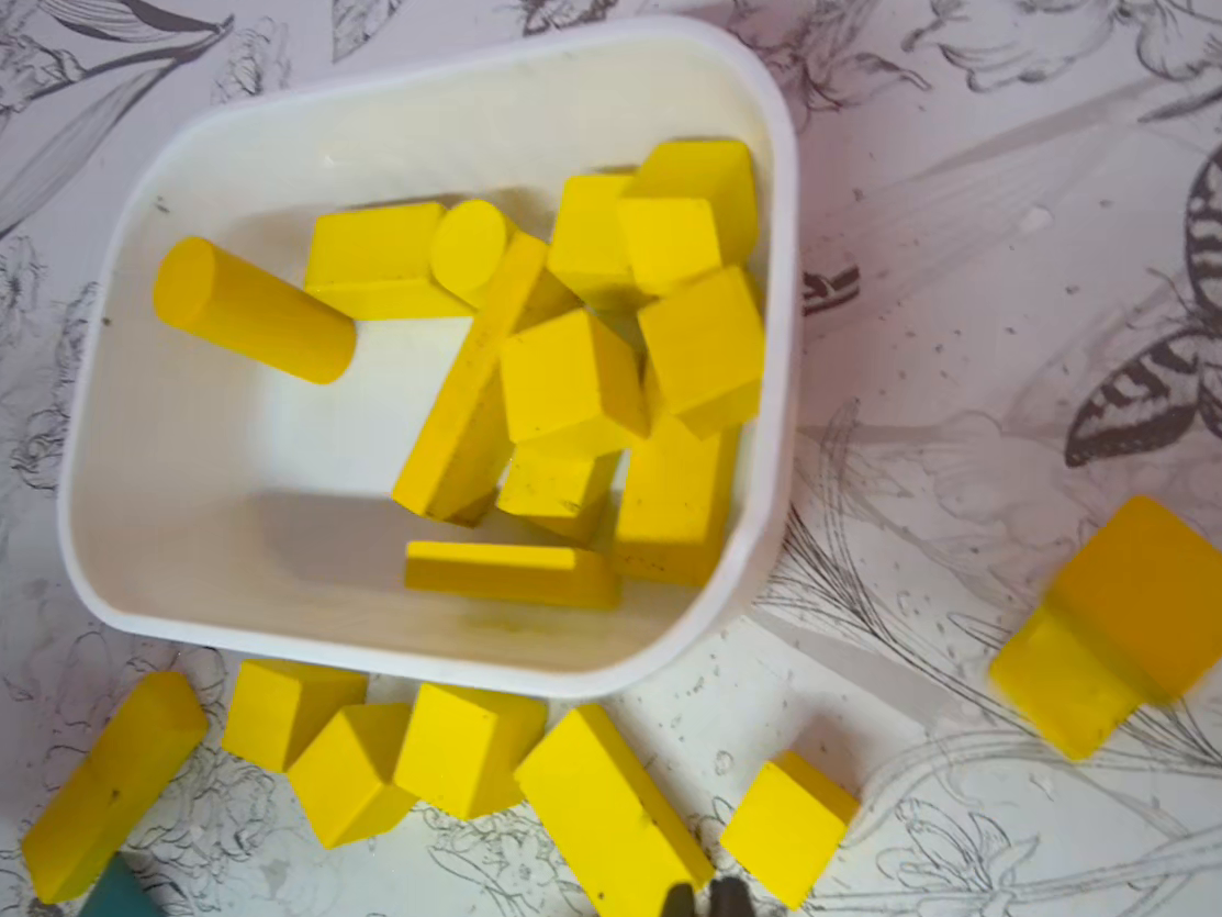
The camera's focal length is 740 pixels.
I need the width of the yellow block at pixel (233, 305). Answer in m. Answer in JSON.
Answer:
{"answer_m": 0.03}
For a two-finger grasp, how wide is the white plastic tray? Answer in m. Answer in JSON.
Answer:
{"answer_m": 0.16}
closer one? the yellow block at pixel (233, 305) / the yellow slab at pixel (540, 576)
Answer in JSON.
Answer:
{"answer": "yellow slab"}
